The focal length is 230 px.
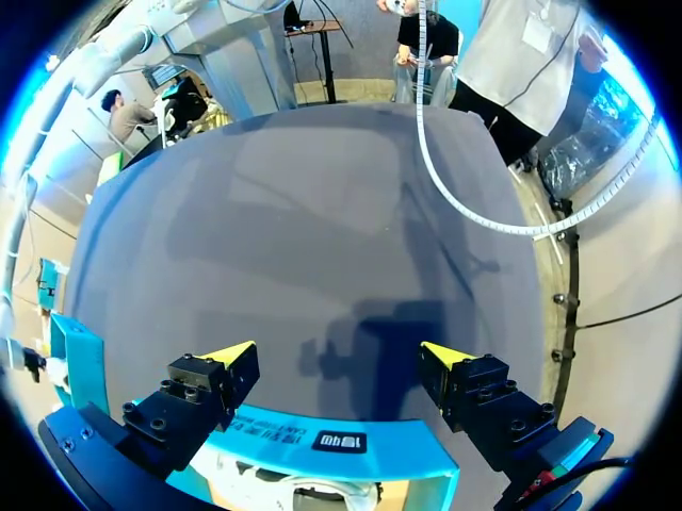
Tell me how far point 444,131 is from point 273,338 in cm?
53.1

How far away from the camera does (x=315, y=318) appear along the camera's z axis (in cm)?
30.7

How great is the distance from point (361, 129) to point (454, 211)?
259mm

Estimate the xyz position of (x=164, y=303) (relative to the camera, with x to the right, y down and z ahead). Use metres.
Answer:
(-0.342, 0.085, 0.338)

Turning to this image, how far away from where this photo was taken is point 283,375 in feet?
0.930

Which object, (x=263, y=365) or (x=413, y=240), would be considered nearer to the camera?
(x=263, y=365)

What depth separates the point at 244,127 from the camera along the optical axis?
0.476m

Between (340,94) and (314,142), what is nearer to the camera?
(314,142)

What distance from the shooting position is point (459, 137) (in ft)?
1.300

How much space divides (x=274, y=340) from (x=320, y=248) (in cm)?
15.3

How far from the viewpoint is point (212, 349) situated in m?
0.303

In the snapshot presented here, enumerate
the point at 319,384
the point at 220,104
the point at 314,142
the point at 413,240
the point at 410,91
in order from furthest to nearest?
the point at 410,91, the point at 220,104, the point at 314,142, the point at 413,240, the point at 319,384

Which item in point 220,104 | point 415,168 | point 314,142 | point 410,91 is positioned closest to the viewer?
point 415,168

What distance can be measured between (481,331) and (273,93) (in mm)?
1027

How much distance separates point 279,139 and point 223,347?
429mm

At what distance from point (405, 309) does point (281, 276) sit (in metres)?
0.187

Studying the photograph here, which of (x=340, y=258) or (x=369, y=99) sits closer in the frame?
(x=340, y=258)

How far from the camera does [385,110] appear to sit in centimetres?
44.2

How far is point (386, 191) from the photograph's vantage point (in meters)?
0.363

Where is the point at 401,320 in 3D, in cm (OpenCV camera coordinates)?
(8.5, 8.3, 29.4)

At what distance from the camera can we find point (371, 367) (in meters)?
0.277

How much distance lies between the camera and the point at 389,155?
390 mm

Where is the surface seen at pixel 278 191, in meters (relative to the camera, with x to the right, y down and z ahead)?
(-0.110, -0.126, 0.386)
